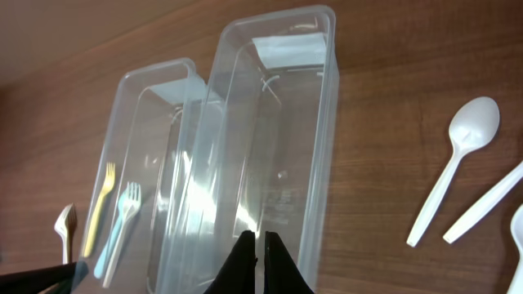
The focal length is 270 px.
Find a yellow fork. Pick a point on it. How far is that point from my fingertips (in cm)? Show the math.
Where the fingertips would meet: at (258, 243), depth: about 9.5 cm
Yellow fork: at (108, 186), depth: about 46.4 cm
Forward = object depth - fingertip depth = 46.4 - 9.5 = 36.9 cm
Right of the fingertips: about -26.6 cm
Down from the fingertips: about 3.7 cm
Distance = sqrt(forward^2 + right^2 + down^2) = sqrt(36.9^2 + (-26.6)^2 + 3.7^2) = 45.6 cm
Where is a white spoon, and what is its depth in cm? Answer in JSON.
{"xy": [475, 123], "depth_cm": 26.6}
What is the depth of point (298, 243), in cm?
30.5
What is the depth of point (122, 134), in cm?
38.7
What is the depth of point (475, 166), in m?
0.257
